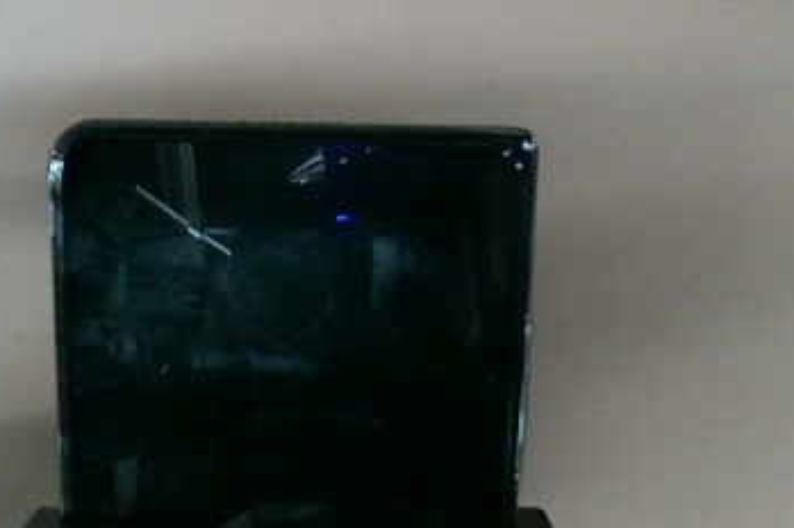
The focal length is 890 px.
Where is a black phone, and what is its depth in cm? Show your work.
Pixel: (294, 301)
Edges: (64, 433), (522, 433)
Size in the image = 522 − 64 = 458 px
True size ≈ 7.3 cm
Depth = focal length × true size ÷ size in the image = 890 × 7.3 ÷ 458 = 14.2 cm
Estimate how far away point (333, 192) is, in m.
0.133
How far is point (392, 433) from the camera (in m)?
0.137
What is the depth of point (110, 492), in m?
0.143
